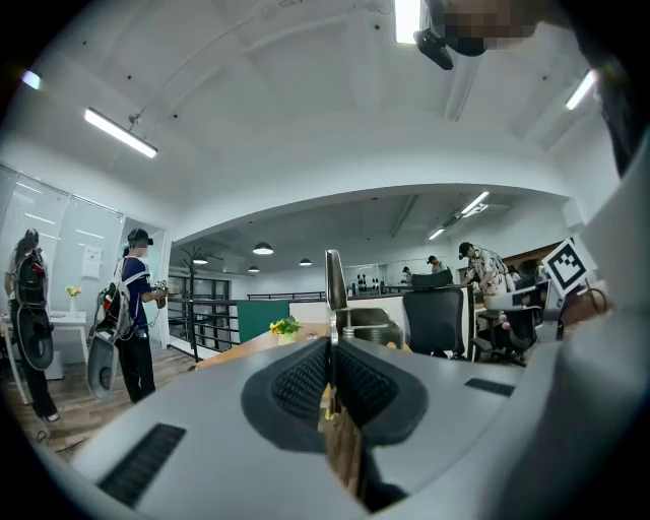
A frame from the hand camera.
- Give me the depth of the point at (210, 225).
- 211.2 centimeters.
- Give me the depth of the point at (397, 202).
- 406.0 centimeters.
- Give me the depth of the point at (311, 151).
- 189.4 centimeters.
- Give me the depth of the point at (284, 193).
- 185.5 centimeters.
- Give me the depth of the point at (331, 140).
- 184.3 centimeters.
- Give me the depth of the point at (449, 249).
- 525.6 centimeters.
